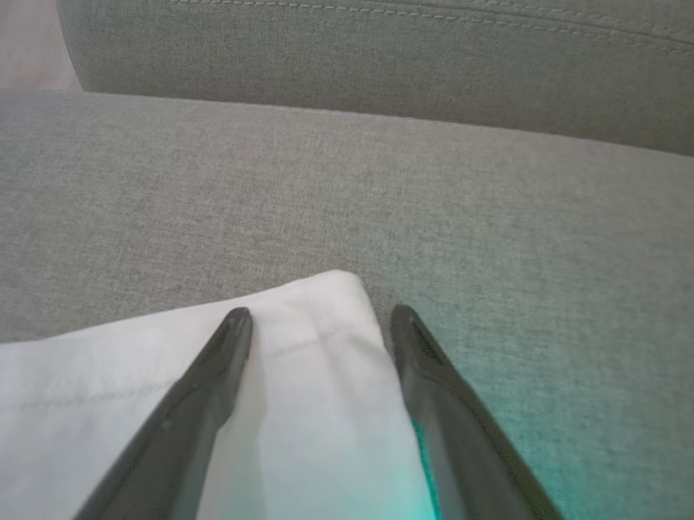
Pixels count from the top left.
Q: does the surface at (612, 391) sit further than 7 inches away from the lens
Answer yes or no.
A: No.
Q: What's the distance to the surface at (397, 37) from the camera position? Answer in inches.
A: 8.6 inches, roughly.
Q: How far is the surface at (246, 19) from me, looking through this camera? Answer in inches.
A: Somewhere near 8.6 inches.
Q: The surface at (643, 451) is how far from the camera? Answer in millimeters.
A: 81 millimeters or so.
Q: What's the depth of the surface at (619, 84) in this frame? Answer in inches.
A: Approximately 8.6 inches.
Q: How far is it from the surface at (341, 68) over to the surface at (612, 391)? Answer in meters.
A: They're about 0.216 meters apart.
